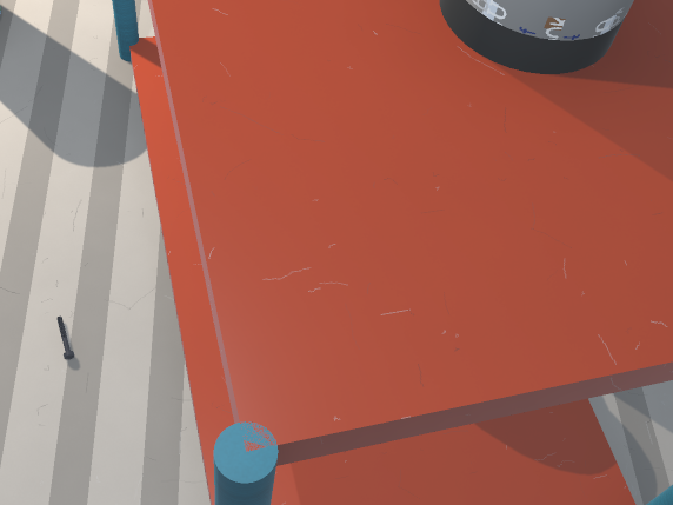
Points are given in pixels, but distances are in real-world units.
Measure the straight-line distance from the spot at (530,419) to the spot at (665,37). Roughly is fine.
0.23 m
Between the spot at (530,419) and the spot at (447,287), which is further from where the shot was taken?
The spot at (530,419)
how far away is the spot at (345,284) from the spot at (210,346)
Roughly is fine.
0.25 m
